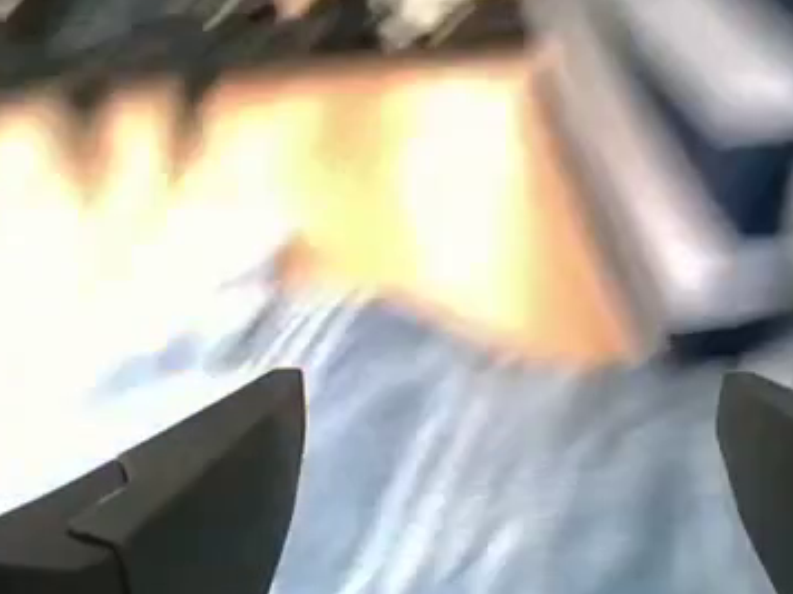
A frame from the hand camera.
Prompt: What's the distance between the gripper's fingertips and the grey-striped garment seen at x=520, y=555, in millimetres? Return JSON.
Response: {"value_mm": 206}

